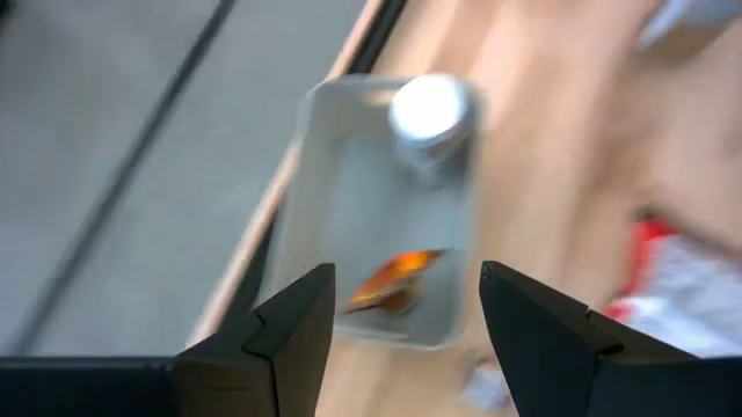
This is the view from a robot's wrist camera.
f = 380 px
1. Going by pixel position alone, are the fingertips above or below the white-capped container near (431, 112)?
below
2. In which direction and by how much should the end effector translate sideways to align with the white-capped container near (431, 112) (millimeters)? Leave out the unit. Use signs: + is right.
27
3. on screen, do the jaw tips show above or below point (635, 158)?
below
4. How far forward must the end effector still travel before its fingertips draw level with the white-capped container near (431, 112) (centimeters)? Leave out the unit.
16.1
